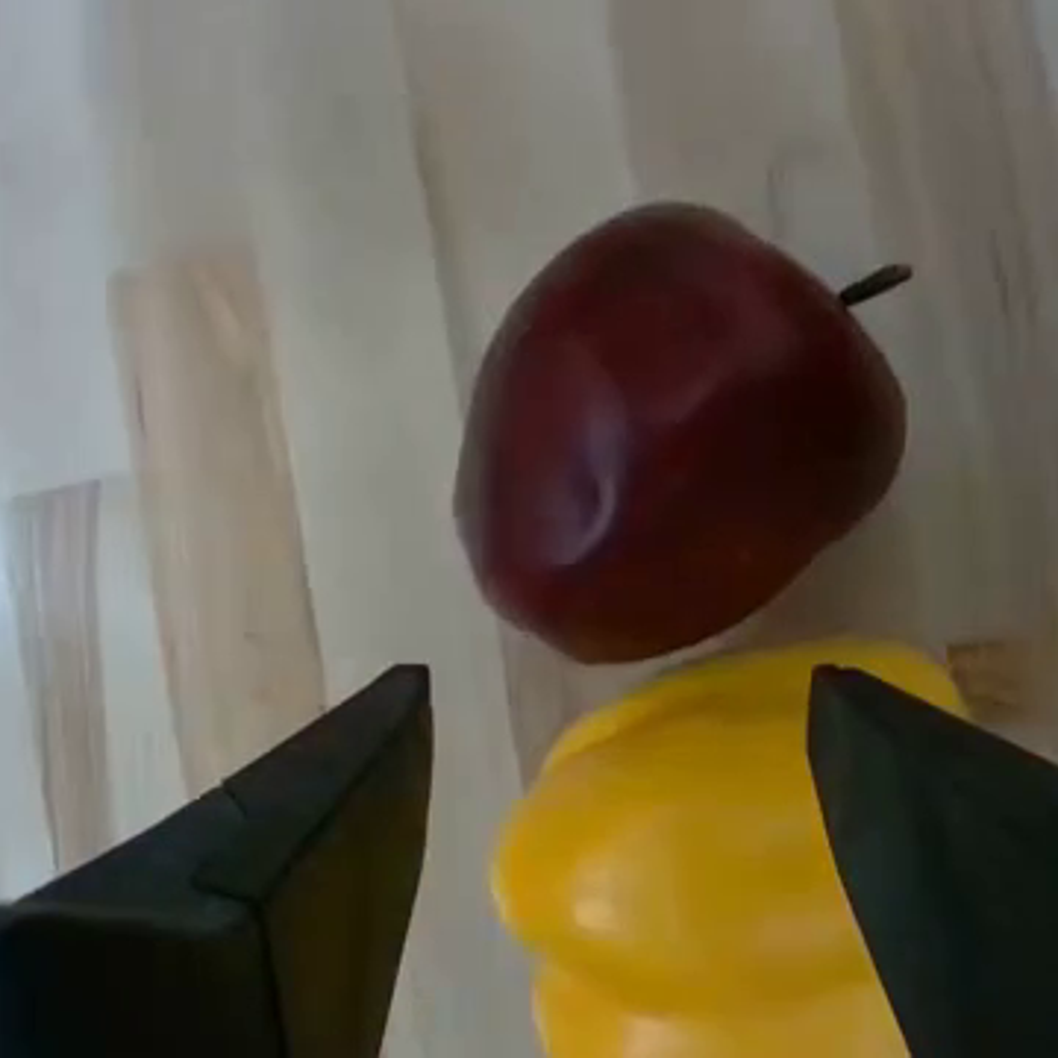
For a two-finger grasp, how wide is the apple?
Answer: 66 mm
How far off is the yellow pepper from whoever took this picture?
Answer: 134 mm
